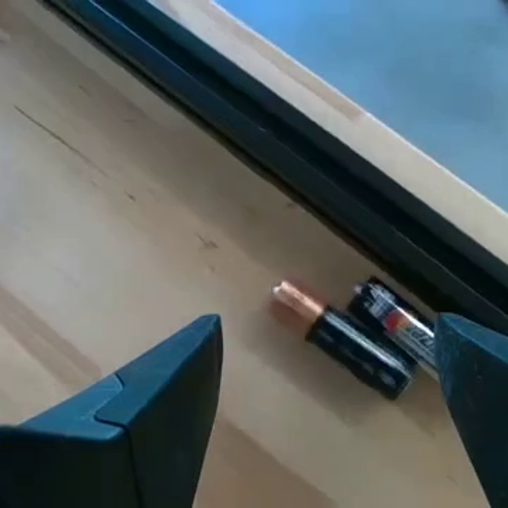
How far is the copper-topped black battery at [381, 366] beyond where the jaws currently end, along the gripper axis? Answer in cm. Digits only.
2.0
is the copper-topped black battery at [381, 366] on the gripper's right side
Yes.
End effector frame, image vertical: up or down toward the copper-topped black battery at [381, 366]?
down
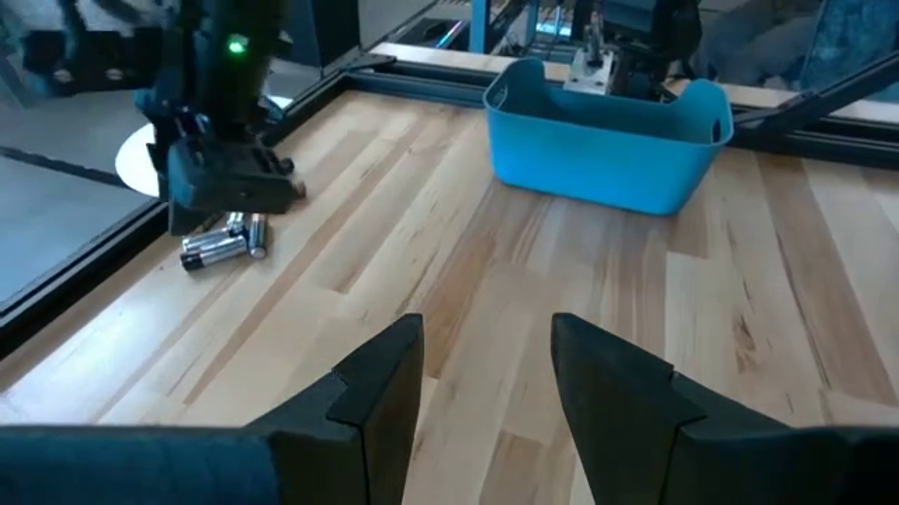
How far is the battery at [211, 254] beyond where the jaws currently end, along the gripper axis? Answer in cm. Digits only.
24.0
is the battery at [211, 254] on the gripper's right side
No.
